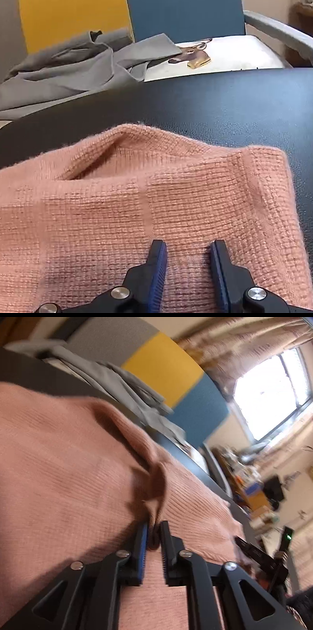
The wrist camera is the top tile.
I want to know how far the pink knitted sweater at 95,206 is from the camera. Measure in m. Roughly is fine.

0.13 metres.

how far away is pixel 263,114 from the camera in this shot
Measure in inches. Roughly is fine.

8 inches.

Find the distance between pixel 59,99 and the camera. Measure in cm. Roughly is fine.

55 centimetres.

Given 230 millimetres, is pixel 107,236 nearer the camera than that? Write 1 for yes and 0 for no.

1

